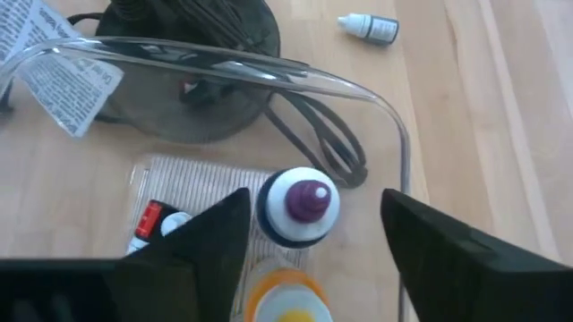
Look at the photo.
**Trading the positions of the white cap at (174, 217) and the small white-capped bottle at (374, 28), which of them, the white cap at (174, 217) or the small white-capped bottle at (374, 28), moves to the right?
[1] the white cap [2] the small white-capped bottle**
[1] the white cap

**Switching this landscape shot to portrait by rotating it 90 degrees to the left, is the small white-capped bottle at (374, 28) above or below the white cap at (174, 217)?
[1] below [2] above**
[2] above

**In pixel coordinates with the origin at the top-left and y increasing downward, which has the larger y value: the white cap at (174, 217) or the small white-capped bottle at (374, 28)?
[1] the small white-capped bottle [2] the white cap**
[2] the white cap

